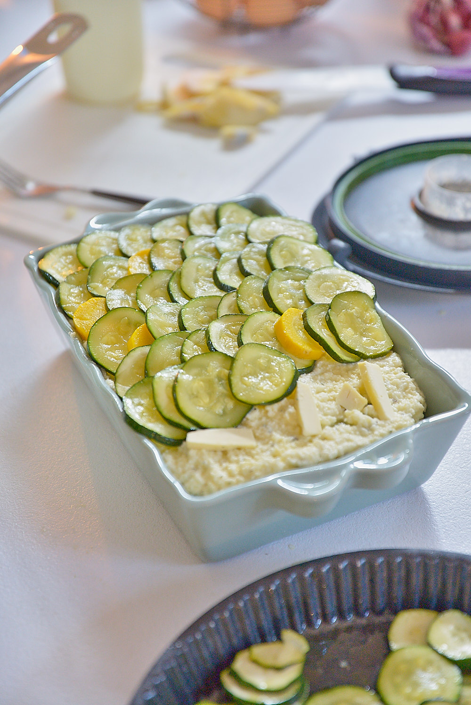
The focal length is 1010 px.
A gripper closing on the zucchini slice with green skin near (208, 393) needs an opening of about 5 cm.
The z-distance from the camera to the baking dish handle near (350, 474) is 59 cm.
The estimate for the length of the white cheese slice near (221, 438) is 4 cm.
